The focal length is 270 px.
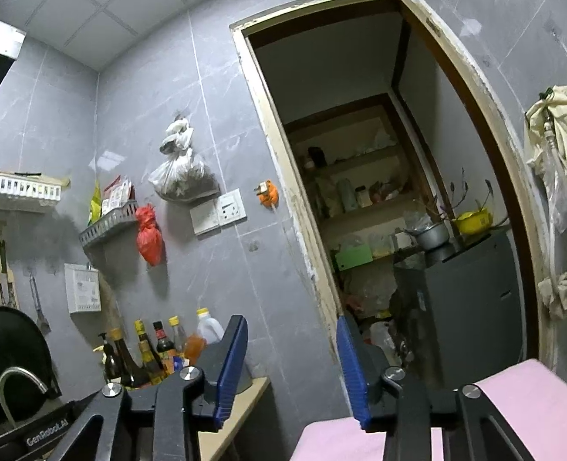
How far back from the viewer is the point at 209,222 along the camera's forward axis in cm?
76.2

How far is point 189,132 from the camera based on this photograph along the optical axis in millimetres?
732

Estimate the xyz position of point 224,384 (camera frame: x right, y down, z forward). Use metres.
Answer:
(-0.021, 0.053, 0.080)

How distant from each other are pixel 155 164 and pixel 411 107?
65.92 inches

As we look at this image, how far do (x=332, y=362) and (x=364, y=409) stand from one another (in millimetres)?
679

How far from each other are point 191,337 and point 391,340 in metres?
1.219

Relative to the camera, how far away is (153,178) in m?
0.716

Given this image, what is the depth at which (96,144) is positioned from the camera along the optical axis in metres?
0.939

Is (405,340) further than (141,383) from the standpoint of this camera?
Yes

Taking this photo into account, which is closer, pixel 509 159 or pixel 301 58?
pixel 509 159

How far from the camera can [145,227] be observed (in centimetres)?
76.1

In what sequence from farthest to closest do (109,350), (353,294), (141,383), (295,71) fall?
(353,294) → (295,71) → (109,350) → (141,383)

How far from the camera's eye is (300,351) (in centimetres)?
68.7

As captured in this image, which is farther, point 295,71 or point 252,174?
point 295,71

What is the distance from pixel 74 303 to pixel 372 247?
1.809 meters

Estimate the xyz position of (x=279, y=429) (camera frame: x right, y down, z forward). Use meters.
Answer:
(-0.017, 0.628, 0.679)

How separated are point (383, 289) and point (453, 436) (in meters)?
1.897

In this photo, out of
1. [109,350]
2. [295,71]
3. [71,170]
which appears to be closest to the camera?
[109,350]

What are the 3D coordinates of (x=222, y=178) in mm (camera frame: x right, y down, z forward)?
(-180, -155, 769)

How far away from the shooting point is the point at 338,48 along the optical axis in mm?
1323

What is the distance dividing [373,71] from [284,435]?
7.032 feet

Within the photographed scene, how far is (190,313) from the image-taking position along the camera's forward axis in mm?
771

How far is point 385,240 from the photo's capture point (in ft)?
6.110
